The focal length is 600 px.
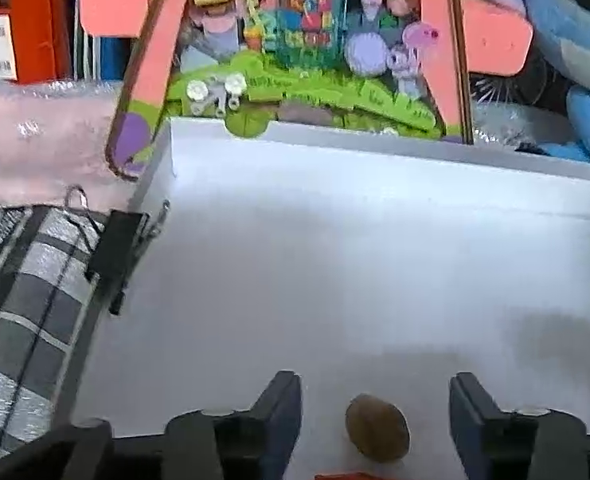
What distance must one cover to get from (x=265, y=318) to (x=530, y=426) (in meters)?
0.135

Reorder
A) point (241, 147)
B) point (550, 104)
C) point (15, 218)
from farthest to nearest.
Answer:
point (550, 104) → point (241, 147) → point (15, 218)

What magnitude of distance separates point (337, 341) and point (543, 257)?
11.1cm

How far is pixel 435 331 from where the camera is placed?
0.721 ft

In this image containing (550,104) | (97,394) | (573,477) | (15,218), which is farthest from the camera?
(550,104)

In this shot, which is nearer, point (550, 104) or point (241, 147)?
point (241, 147)

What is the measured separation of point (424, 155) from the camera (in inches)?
10.60

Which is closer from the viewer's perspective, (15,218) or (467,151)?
(15,218)

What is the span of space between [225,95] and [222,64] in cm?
1.4

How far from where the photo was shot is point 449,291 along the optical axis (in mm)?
236

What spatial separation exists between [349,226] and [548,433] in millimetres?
179

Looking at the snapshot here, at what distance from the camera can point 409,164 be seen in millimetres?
270

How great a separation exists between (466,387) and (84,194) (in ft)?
0.655

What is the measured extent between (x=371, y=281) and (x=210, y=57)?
12.6cm

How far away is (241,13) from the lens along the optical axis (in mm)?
257

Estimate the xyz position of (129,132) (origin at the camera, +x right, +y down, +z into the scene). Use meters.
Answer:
(-0.079, -0.050, 0.271)

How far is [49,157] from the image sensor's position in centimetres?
28.2

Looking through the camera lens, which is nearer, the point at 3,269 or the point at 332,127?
the point at 3,269

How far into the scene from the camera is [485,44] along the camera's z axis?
276 millimetres

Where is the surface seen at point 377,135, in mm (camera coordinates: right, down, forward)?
(38, -48, 270)

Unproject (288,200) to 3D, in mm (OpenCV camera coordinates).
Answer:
(-3, -18, 268)

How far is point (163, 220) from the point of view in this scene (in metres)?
0.248

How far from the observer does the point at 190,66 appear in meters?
0.266
